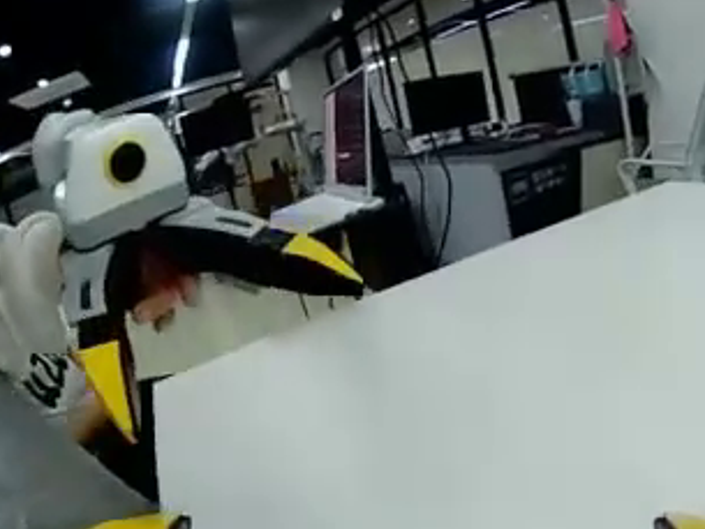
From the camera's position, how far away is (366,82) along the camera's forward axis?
0.802 m

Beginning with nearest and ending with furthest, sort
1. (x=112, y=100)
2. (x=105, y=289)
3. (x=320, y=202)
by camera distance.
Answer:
(x=105, y=289)
(x=320, y=202)
(x=112, y=100)

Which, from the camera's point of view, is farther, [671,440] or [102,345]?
[671,440]

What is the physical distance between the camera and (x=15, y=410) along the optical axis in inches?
12.24

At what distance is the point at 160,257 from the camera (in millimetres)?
279

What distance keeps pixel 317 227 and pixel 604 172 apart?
2.033 metres

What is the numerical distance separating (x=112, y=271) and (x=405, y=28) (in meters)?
5.527

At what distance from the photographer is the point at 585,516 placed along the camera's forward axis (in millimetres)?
259

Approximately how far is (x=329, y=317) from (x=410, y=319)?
13.5cm

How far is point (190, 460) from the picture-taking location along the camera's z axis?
44.1cm

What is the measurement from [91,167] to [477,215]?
225.7 cm

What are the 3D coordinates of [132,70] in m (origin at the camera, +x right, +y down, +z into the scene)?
(-2.512, -2.198, 4.848)

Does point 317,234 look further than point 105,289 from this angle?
Yes

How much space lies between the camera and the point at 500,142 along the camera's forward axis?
2.441 metres

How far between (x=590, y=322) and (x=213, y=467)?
16.69 inches

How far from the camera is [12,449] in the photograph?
28.7 cm

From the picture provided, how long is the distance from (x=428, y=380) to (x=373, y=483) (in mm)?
152

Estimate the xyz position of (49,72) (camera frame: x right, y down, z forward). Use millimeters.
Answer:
(-3149, -1991, 4069)

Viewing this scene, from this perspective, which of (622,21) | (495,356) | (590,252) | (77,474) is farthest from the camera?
(622,21)

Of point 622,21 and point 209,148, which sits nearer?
point 622,21

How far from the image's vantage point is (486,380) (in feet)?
1.475

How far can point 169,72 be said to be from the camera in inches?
203.35

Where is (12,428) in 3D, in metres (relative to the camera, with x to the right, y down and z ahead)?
(-0.268, 0.120, 0.298)
